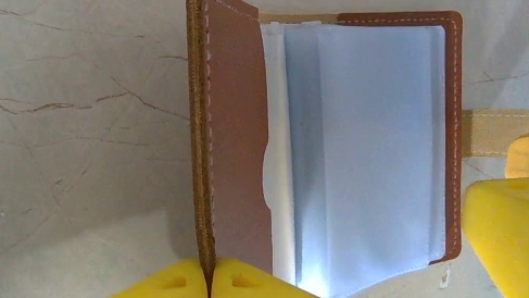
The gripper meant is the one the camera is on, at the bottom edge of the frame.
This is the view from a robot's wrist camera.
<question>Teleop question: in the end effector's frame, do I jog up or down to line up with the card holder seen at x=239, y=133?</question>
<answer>up</answer>
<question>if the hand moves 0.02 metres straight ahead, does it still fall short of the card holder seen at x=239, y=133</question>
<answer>yep</answer>
